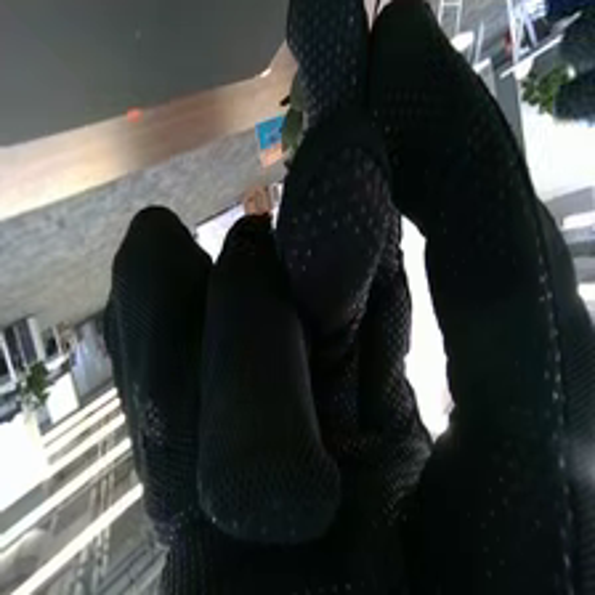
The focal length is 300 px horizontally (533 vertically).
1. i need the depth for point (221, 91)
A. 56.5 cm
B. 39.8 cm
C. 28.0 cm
C
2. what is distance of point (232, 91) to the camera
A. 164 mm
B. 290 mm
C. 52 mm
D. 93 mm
B
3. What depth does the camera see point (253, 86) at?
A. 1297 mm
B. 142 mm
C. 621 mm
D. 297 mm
D
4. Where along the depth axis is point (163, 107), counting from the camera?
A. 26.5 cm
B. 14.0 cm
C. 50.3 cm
A
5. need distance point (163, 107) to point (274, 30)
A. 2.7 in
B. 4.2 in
B
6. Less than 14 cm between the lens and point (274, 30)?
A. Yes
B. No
B
